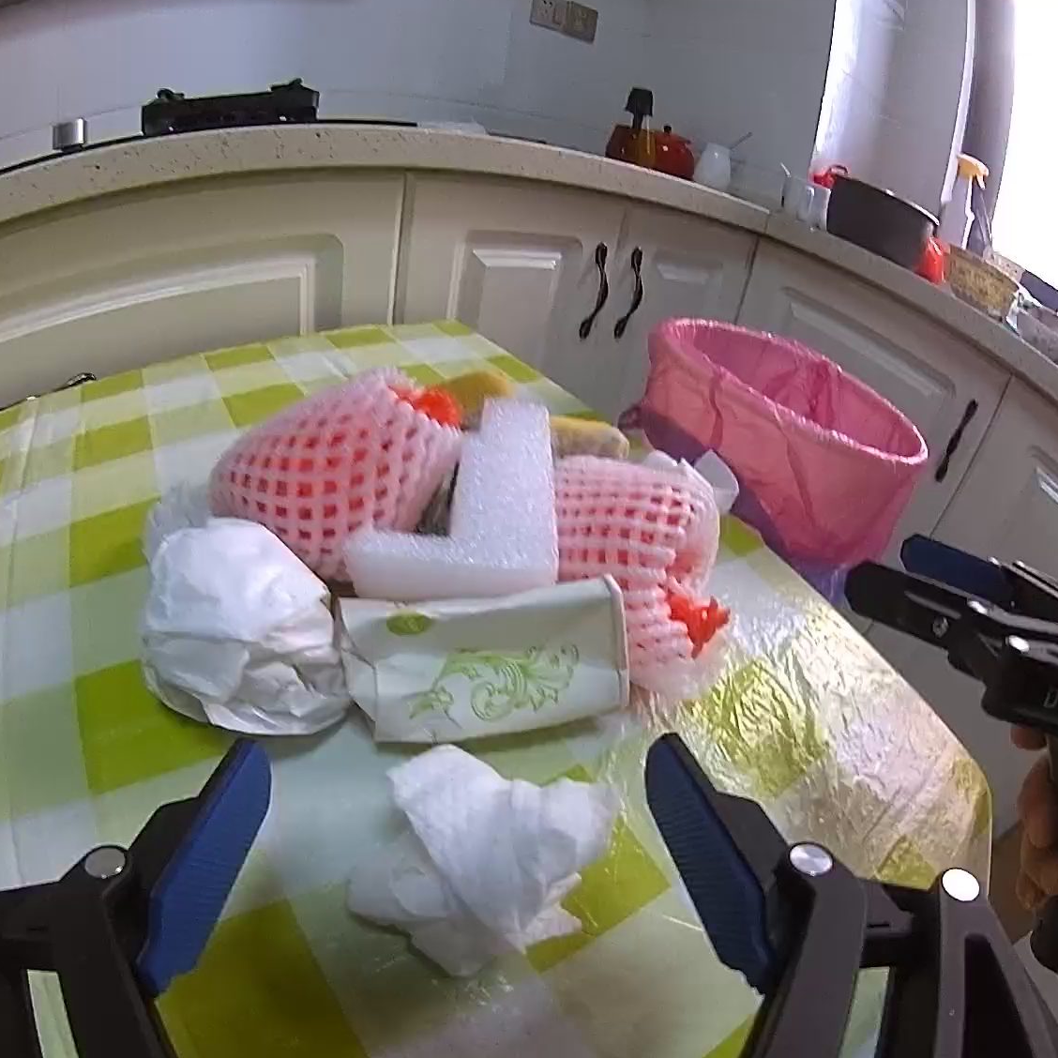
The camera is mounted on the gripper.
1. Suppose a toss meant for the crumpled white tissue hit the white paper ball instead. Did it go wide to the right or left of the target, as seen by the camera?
left
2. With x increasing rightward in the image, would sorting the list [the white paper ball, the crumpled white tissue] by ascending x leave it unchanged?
yes
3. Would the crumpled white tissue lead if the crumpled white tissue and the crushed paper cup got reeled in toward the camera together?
yes
